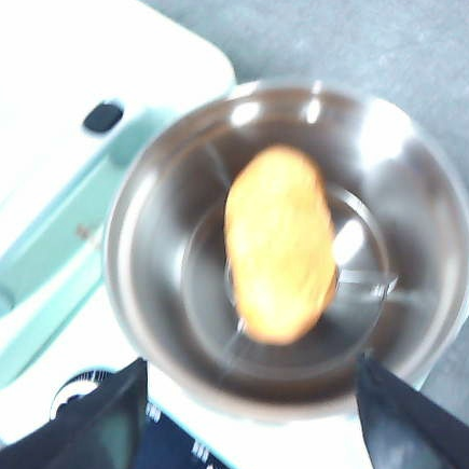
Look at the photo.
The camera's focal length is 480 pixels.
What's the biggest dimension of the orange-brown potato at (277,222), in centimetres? 9.3 cm
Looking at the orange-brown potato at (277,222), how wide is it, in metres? 0.046 m
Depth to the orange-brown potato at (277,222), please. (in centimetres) 20.9 cm
